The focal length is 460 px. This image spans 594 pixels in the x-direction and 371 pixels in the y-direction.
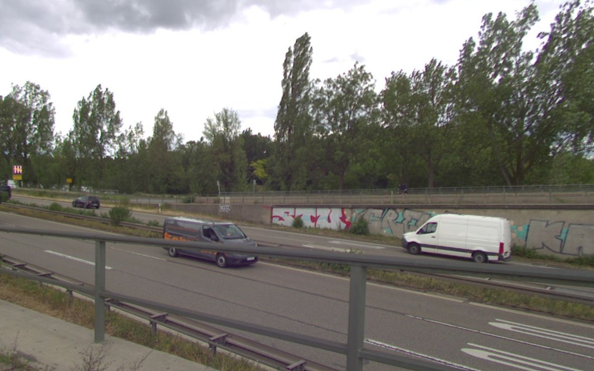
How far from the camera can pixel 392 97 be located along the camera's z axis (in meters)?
43.0

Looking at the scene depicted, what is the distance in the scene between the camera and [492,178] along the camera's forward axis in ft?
157

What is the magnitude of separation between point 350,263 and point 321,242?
491 inches

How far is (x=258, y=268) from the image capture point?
2170 cm

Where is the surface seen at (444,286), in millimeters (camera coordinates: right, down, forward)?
(5738, 3907, 19129)

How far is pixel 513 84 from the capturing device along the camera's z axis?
44.5 meters

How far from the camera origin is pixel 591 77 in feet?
125

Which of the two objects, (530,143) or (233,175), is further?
(233,175)

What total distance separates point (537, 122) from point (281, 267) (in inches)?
1267

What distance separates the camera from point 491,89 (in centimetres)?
4582

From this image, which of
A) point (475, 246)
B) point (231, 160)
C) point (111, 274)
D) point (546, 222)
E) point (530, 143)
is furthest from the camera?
point (231, 160)

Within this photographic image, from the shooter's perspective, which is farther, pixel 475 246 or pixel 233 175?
pixel 233 175

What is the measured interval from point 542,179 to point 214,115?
40.3 meters

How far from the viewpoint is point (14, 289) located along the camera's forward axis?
558 inches

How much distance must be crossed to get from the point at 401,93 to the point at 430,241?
21295 millimetres

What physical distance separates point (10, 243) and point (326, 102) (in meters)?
31.3

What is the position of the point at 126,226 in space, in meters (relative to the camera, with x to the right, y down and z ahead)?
(-12.01, 2.79, 31.30)

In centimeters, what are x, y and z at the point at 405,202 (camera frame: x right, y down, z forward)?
(929, 142, 4192)

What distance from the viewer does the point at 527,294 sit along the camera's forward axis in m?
17.4

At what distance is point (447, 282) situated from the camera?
19.2 m

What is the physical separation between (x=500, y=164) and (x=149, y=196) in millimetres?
50662

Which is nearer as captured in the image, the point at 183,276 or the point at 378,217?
the point at 183,276

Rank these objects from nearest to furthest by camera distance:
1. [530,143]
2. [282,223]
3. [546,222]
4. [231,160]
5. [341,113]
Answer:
[546,222]
[282,223]
[341,113]
[530,143]
[231,160]
